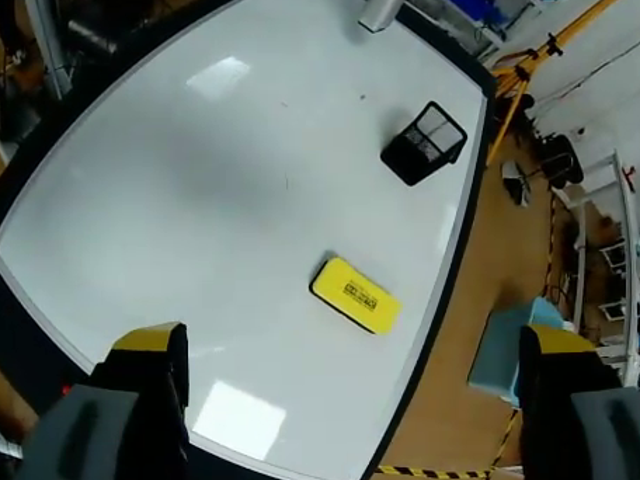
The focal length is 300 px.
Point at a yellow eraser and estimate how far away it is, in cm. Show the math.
Location: (338, 282)
Edge pixels: (345, 314), (368, 280)
Size in pixels = sqrt((368 - 345)^2 + (314 - 280)^2) = 41 px
Real size ≈ 4.9 cm
Distance = focal length * real size / size in pixels = 300 * 4.9 / 41 = 35.9 cm
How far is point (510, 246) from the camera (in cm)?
171.1
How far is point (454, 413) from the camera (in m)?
1.157
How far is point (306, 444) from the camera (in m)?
0.265
